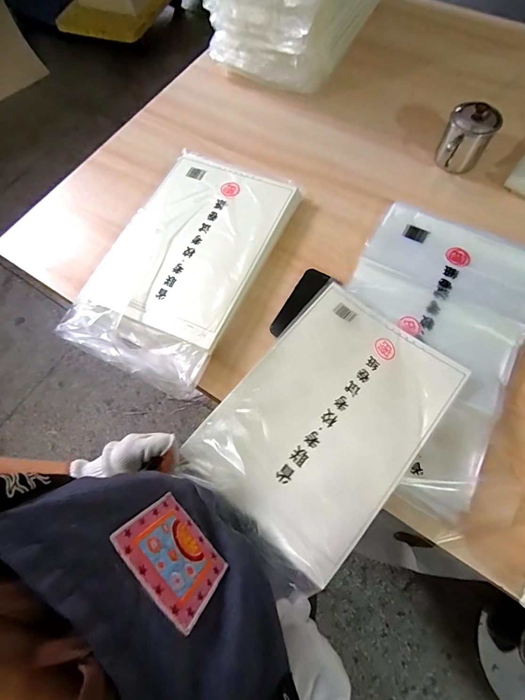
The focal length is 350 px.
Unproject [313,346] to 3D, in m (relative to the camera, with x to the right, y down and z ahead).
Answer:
(0.078, -0.005, 0.545)

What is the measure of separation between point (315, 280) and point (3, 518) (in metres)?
0.554

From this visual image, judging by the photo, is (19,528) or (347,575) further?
(347,575)

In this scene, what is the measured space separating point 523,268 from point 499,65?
1.683 feet

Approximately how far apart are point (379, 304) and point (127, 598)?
543 millimetres

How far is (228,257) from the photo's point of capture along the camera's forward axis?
0.651 metres

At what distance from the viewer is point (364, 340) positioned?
0.560 meters

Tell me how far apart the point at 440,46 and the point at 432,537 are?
1.024 meters

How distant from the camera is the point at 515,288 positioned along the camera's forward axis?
1.963 ft

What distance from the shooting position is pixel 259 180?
713mm

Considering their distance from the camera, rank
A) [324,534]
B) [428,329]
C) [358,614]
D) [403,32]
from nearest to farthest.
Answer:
[324,534]
[428,329]
[403,32]
[358,614]

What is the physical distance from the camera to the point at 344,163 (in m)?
0.748

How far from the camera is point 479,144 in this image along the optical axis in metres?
0.694

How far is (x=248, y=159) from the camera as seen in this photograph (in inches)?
29.50

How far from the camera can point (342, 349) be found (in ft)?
1.784

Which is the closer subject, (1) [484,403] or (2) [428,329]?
(1) [484,403]

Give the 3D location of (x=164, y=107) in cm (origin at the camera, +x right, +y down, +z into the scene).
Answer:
(-23.7, -58.4, 85.2)

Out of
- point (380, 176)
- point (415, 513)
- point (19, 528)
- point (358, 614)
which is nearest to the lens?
point (19, 528)

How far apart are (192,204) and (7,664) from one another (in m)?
0.689

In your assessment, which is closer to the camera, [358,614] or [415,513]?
[415,513]

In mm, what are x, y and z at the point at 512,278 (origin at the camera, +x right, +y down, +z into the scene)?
(429, -122, 606)

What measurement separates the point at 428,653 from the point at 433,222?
126.9cm

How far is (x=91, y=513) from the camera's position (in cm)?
24.8
